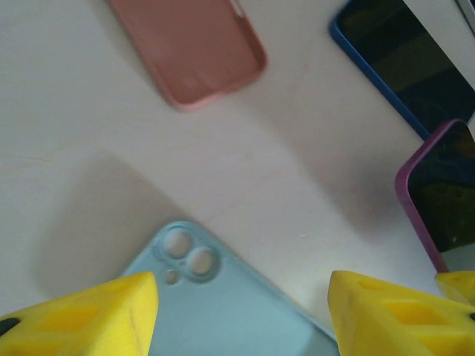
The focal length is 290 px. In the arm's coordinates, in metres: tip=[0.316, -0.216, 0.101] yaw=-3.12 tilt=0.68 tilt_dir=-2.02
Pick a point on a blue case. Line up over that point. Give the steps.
Blue case: at (337, 36)
Where the gripper would land: (193, 256)
Error right in the image: about 0.104 m
Error up in the image: about 0.158 m
Image right, in the arm's axes = (cos(yaw), sin(yaw)) = (cos(-3.12), sin(-3.12)) = (-1.000, -0.022)
Image up, in the arm's axes = (-sin(yaw), cos(yaw)) = (0.022, -1.000)
Move = error right * image right + error up * image up = 0.104 * (-1.000, -0.022) + 0.158 * (0.022, -1.000) = (-0.101, -0.160) m
Goal = tip + move = (0.316, -0.216) + (-0.101, -0.160) = (0.215, -0.376) m
Length of the move = sqrt((-0.101)^2 + (-0.160)^2) = 0.189 m
Lined up already (within 0.02 m)? 0.189 >= 0.02, so no
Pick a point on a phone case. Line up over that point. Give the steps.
Phone case: at (220, 309)
Where the gripper would land: (193, 256)
Error right in the image: about 0.015 m
Error up in the image: about -0.031 m
Image right, in the arm's axes = (cos(yaw), sin(yaw)) = (cos(-3.12), sin(-3.12)) = (-1.000, -0.022)
Image up, in the arm's axes = (-sin(yaw), cos(yaw)) = (0.022, -1.000)
Move = error right * image right + error up * image up = 0.015 * (-1.000, -0.022) + (-0.031) * (0.022, -1.000) = (-0.016, 0.031) m
Goal = tip + move = (0.316, -0.216) + (-0.016, 0.031) = (0.300, -0.185) m
Length of the move = sqrt((-0.016)^2 + 0.031^2) = 0.035 m
Lined up already (within 0.02 m)? 0.035 >= 0.02, so no
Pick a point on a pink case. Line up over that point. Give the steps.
Pink case: at (404, 172)
Where the gripper would land: (193, 256)
Error right in the image: about 0.112 m
Error up in the image: about 0.048 m
Image right, in the arm's axes = (cos(yaw), sin(yaw)) = (cos(-3.12), sin(-3.12)) = (-1.000, -0.022)
Image up, in the arm's axes = (-sin(yaw), cos(yaw)) = (0.022, -1.000)
Move = error right * image right + error up * image up = 0.112 * (-1.000, -0.022) + 0.048 * (0.022, -1.000) = (-0.111, -0.050) m
Goal = tip + move = (0.316, -0.216) + (-0.111, -0.050) = (0.205, -0.266) m
Length of the move = sqrt((-0.111)^2 + (-0.050)^2) = 0.122 m
Lined up already (within 0.02 m)? 0.122 >= 0.02, so no
